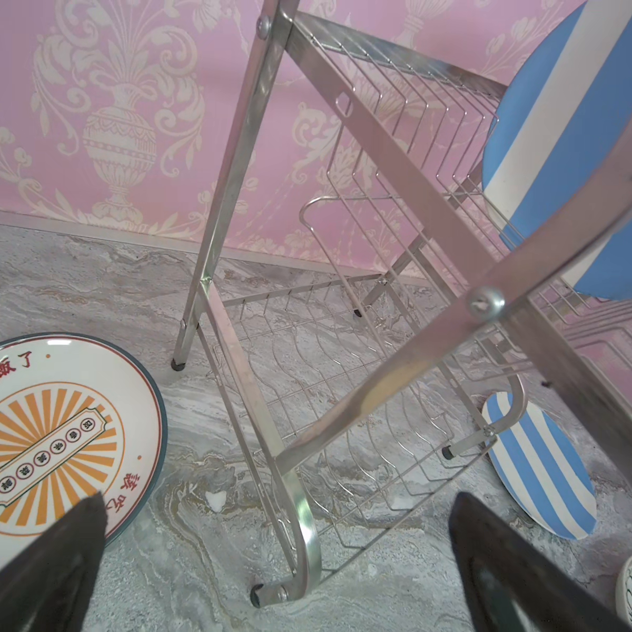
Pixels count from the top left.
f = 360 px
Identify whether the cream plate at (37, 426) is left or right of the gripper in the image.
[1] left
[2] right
1
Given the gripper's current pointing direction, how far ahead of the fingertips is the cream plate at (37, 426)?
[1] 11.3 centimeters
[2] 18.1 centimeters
2
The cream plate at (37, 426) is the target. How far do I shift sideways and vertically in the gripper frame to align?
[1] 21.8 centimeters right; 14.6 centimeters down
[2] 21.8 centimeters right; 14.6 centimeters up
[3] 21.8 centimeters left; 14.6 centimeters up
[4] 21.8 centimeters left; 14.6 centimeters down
4
